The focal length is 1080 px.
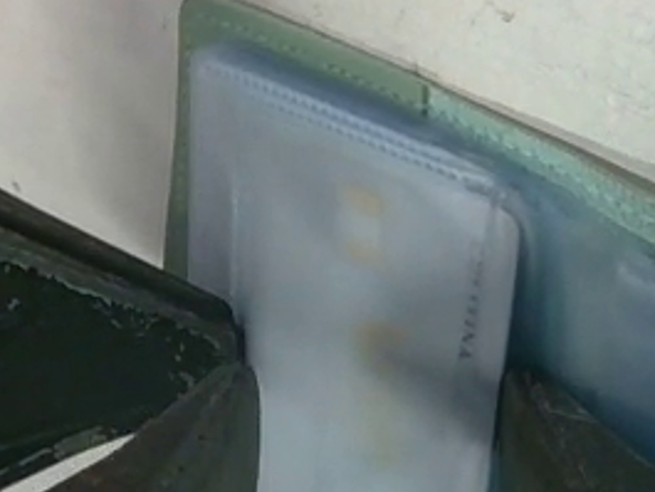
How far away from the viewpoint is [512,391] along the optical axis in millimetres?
136

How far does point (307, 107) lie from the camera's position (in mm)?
165

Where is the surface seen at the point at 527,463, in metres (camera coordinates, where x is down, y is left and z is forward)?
(0.025, -0.023, 0.121)

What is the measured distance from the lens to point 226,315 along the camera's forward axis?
186 millimetres

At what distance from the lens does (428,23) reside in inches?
5.93

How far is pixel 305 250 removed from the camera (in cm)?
17.0

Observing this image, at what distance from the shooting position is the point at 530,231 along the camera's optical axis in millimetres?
140

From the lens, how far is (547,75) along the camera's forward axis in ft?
0.445

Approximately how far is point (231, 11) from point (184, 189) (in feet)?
0.124

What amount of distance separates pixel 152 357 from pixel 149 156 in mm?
61

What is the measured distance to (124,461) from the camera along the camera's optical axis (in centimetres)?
10.7

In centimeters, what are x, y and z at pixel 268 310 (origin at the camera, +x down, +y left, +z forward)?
(1.1, 0.9, 18.0)

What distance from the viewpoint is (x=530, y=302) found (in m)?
0.143

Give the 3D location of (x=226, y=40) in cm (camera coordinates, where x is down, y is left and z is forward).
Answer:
(-3.6, 1.7, 19.0)
